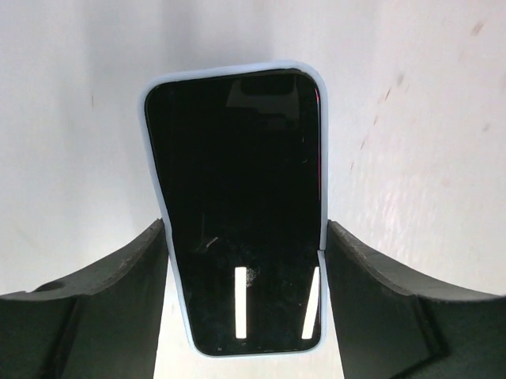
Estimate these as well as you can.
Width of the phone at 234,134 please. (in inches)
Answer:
3.0 in
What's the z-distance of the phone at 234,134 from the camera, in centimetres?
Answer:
13.3 cm
